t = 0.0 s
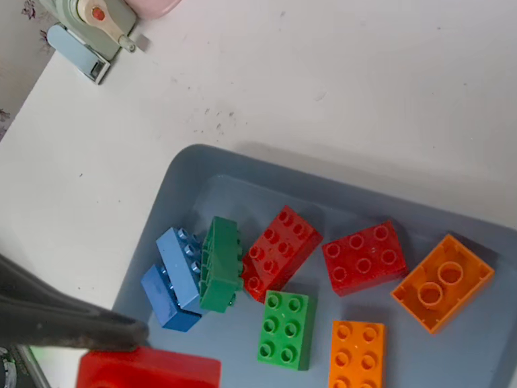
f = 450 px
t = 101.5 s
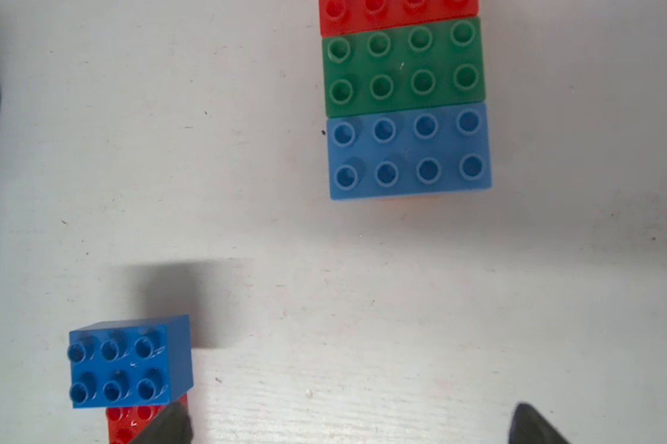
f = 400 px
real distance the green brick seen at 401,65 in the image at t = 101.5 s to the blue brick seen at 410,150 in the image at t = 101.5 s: 3.2 centimetres
